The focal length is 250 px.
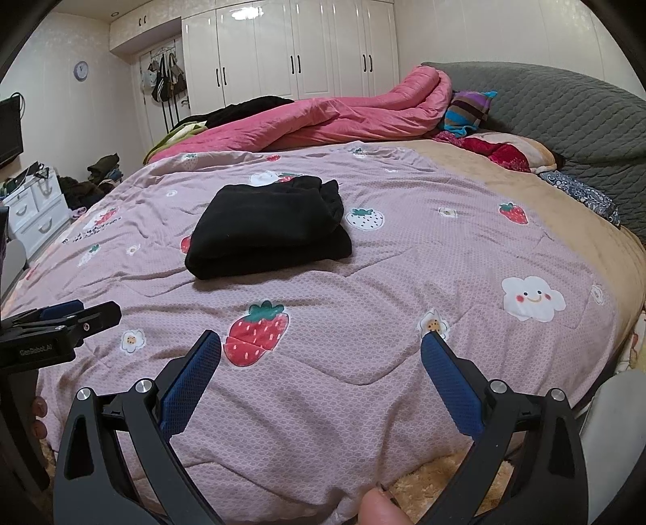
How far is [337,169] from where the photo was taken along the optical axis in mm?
609

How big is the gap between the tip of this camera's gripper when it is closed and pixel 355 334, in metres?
0.077

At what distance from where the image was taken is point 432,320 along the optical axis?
189 millimetres

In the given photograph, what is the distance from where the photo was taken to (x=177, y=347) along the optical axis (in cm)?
19.5

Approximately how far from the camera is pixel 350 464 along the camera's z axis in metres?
0.116

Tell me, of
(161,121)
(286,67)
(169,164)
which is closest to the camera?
(169,164)

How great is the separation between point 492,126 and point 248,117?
51.73 inches

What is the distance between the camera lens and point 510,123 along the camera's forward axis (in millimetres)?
880

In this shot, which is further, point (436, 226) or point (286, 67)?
point (286, 67)

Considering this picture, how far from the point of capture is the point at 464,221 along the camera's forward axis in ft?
1.176

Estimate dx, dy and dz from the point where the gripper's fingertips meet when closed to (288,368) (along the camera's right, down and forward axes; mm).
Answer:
(-26, 43, 49)

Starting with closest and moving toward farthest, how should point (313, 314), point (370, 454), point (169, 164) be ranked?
point (370, 454) → point (313, 314) → point (169, 164)

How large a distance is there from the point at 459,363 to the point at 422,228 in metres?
0.296

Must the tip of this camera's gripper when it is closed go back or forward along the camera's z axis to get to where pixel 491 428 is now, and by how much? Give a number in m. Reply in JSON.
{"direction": "back", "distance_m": 0.085}

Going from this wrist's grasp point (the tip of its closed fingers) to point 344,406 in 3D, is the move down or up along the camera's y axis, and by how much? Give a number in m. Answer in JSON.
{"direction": "down", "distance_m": 0.060}

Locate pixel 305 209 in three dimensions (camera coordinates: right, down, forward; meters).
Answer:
(-0.018, -0.064, 0.279)

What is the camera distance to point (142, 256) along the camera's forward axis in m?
0.357

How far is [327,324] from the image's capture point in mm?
211

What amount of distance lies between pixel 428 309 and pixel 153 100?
3.820 metres

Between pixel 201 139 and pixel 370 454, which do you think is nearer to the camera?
pixel 370 454

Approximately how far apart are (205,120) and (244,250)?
1239mm

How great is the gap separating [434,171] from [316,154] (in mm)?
370

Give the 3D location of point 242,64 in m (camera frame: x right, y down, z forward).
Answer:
(-0.838, -2.123, 1.886)

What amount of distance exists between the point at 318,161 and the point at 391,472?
0.711 meters

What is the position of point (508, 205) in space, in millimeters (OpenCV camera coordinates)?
(383, -122, 387)

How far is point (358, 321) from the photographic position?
20.9 centimetres
